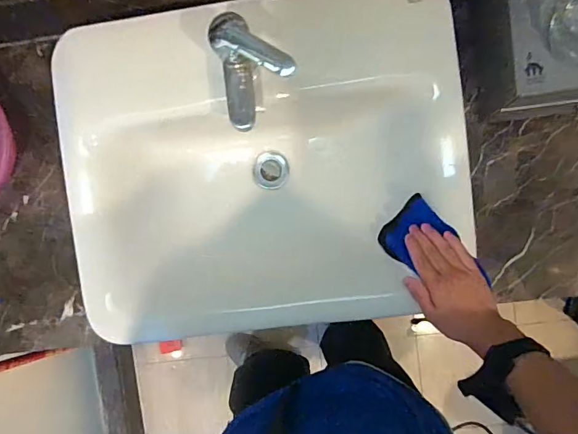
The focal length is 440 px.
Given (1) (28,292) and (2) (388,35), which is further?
(1) (28,292)

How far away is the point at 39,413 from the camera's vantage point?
106.0 centimetres

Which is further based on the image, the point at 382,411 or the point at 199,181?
the point at 199,181

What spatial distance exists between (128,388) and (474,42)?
1.268 metres

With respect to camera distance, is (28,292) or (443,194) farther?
(28,292)

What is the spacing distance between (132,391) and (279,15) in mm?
1168

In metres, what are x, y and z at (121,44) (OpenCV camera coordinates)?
(-0.234, -0.239, 0.662)

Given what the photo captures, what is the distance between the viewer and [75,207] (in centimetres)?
63.6

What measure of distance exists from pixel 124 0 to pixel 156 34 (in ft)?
0.182

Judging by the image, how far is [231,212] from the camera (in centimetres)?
73.3

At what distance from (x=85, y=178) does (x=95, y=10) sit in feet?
0.739

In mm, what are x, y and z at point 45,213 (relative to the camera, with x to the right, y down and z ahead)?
(-401, -2, 747)

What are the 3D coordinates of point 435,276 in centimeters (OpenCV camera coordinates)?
(18.8, 7.8, 55.8)

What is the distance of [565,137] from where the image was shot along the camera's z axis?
0.670 meters

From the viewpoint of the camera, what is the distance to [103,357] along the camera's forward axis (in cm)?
128.6

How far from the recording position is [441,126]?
0.602m

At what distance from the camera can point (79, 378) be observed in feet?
3.827

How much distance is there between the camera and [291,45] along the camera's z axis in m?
0.660

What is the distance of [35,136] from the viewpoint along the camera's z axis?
74.6cm

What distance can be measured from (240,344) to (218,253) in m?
0.685

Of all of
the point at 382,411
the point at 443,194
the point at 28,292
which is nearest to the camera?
the point at 382,411

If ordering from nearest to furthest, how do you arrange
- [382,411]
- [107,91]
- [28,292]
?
[382,411] < [107,91] < [28,292]

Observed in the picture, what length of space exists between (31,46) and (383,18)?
0.544 metres
